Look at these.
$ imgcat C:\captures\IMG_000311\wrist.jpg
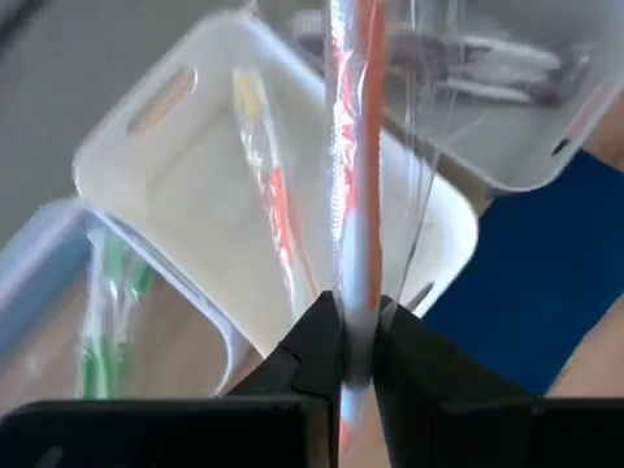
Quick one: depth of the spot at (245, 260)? 288mm.
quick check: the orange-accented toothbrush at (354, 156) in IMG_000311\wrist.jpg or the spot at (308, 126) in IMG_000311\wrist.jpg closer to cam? The orange-accented toothbrush at (354, 156) in IMG_000311\wrist.jpg.
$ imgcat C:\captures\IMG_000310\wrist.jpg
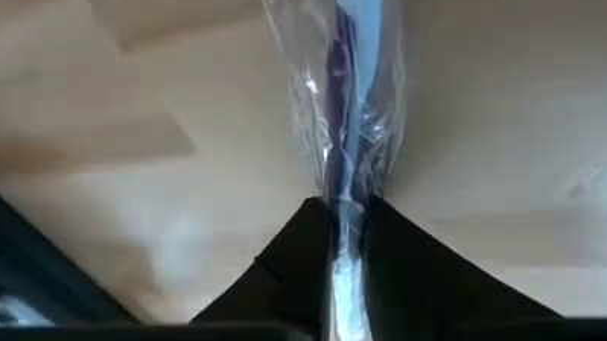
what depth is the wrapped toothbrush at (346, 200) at 95mm.
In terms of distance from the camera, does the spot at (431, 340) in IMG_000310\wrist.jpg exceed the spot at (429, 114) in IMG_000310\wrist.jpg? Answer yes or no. No.
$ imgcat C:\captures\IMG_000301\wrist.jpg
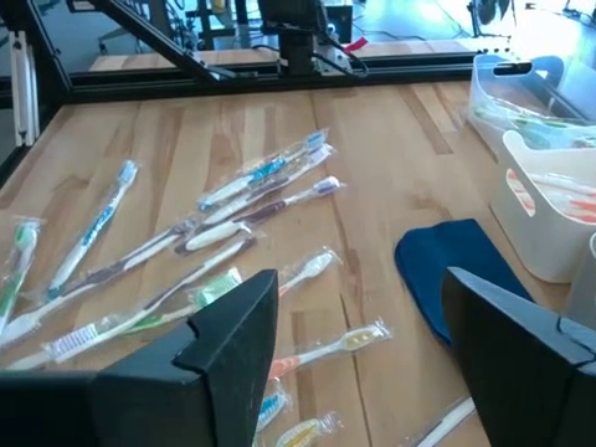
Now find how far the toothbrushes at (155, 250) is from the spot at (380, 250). 215mm.
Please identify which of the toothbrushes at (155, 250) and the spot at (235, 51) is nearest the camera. The toothbrushes at (155, 250).
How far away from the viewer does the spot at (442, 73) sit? 640mm.
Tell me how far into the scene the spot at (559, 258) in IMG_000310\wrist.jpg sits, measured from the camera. 101mm.
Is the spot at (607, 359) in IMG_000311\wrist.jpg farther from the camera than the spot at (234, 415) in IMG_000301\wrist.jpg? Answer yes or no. Yes.
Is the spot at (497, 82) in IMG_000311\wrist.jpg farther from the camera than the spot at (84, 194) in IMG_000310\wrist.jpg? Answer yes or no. Yes.
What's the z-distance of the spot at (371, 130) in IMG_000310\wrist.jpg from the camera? 84mm.
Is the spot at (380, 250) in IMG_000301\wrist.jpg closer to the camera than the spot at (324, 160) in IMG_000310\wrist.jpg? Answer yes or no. No.
